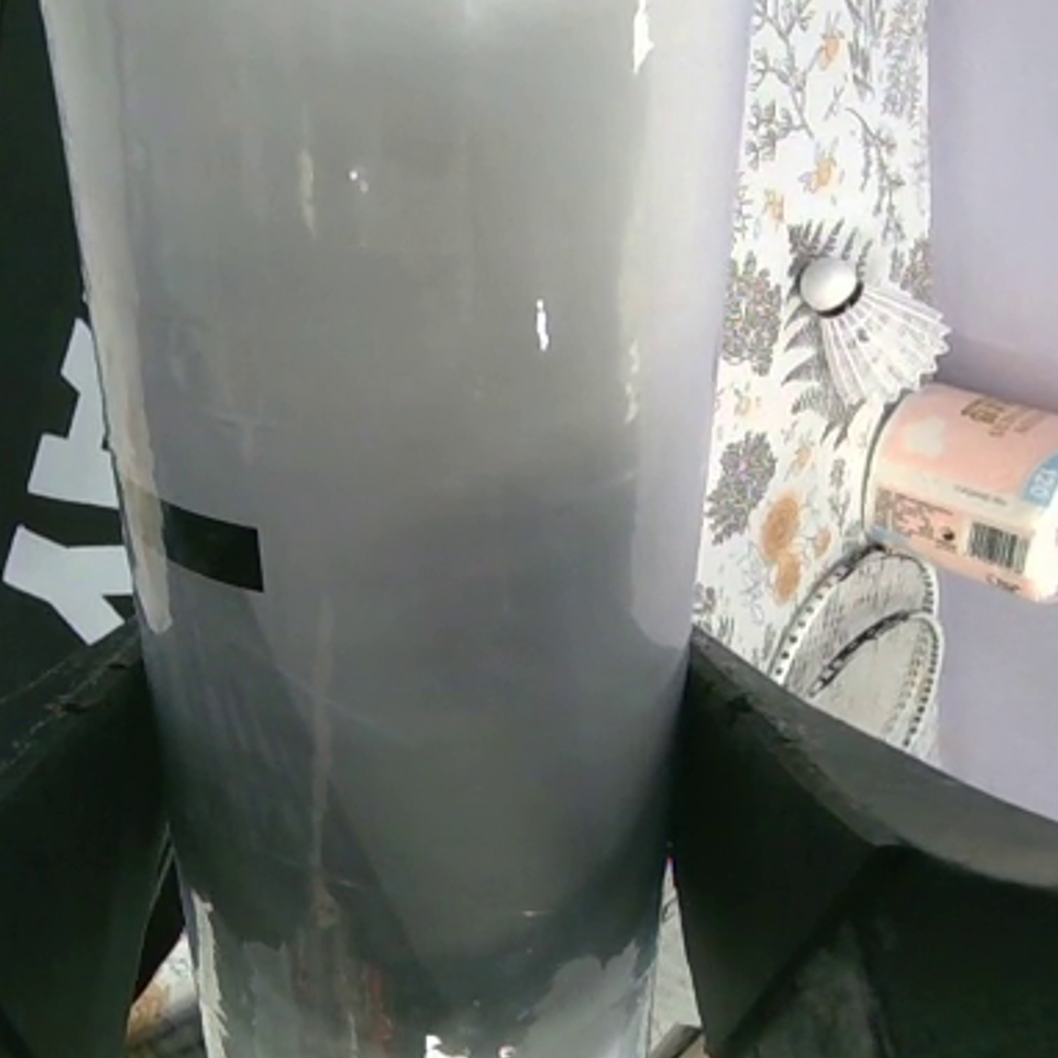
If a photographer sorted just the paper roll at column 987, row 486 and the tube at column 402, row 84 into near and far layers, would the paper roll at column 987, row 486 go in the background or the foreground?
the background
If fog creeps into the image from the top edge, which of the tube at column 402, row 84 or the paper roll at column 987, row 486 is swallowed first?
the tube
If the picture were rotated 90 degrees to the right, would the paper roll at column 987, row 486 sit above or below the tube at column 402, row 84?
below
If this photo were rotated 90 degrees clockwise, would the paper roll at column 987, row 486 end up below or above the tube at column 402, row 84?
below
If a camera held a short fixed distance away must tile images to capture a whole object, which of the white shuttlecock at column 882, row 333 or the paper roll at column 987, row 486 would need fewer tiles?
the white shuttlecock
